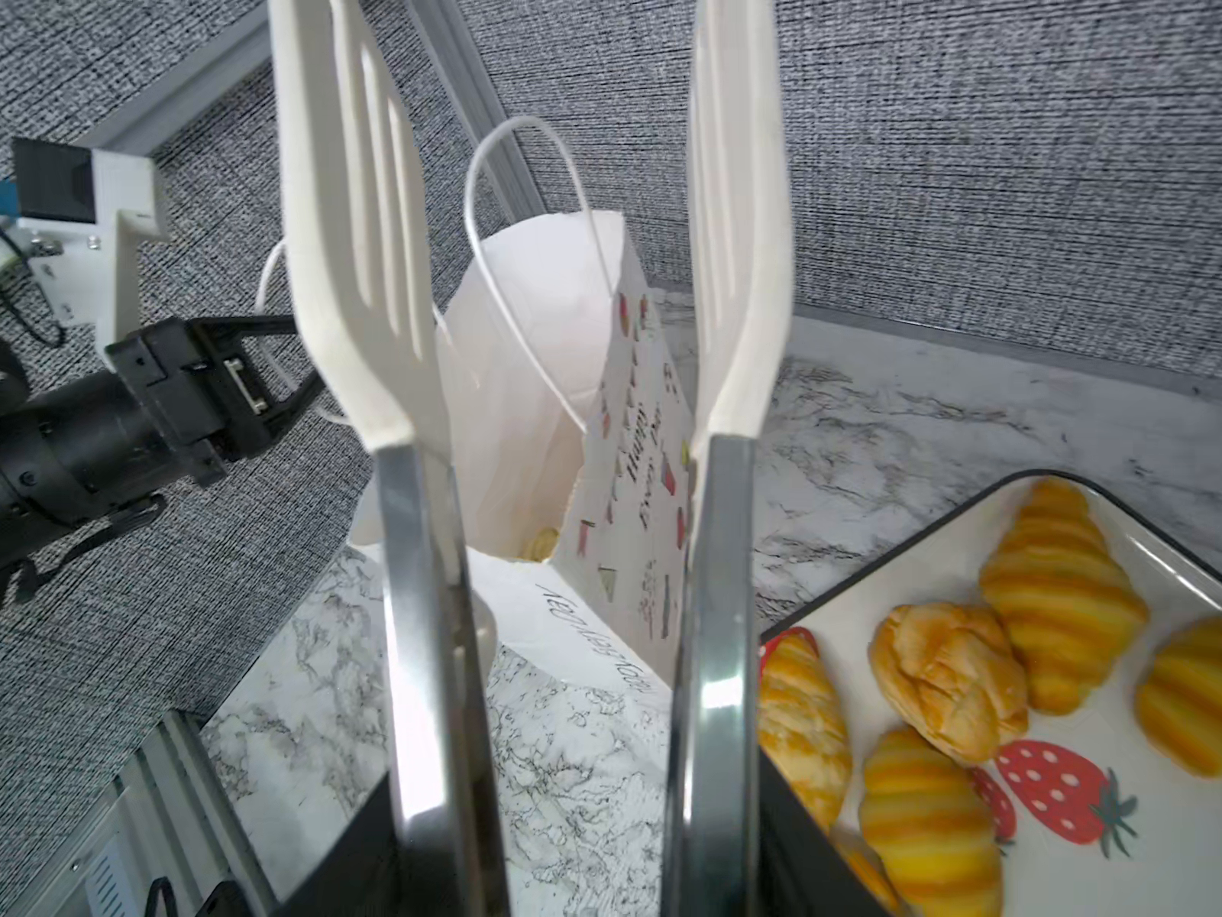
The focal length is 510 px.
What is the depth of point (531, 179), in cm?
72.8
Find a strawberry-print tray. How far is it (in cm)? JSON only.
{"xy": [1125, 835], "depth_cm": 28.9}
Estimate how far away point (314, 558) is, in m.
0.675
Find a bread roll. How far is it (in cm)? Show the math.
Position in the image: (947, 670)
Opposite edges: (893, 707), (1011, 650)
Size in pixels = sqrt((1011 - 893)^2 + (707 - 650)^2) = 131 px
Real size: about 8.0 cm
Depth = focal length * real size / size in pixels = 510 * 8.0 / 131 = 31.1 cm
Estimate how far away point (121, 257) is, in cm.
22.6
